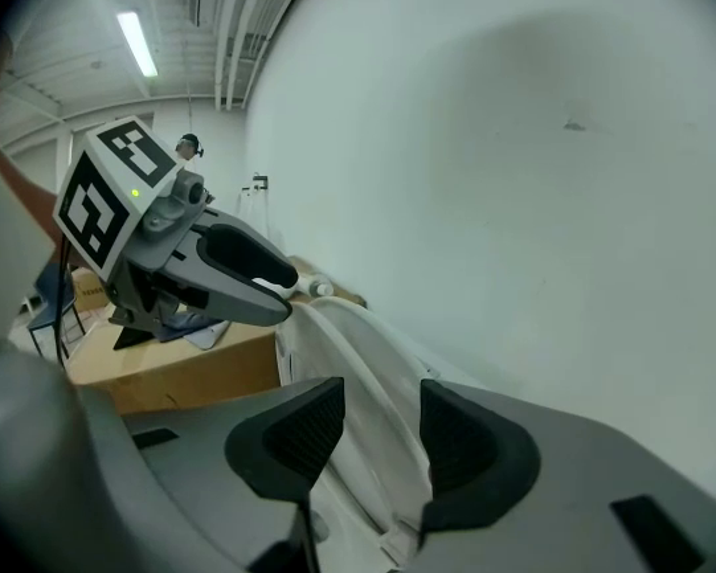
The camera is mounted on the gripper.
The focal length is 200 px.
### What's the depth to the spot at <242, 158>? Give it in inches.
102.5 inches

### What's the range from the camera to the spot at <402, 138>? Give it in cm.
33.5 centimetres

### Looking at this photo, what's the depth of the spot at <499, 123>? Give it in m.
0.191 metres

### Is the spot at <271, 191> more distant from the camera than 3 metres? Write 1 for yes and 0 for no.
0

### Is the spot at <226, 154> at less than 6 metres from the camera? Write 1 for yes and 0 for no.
1

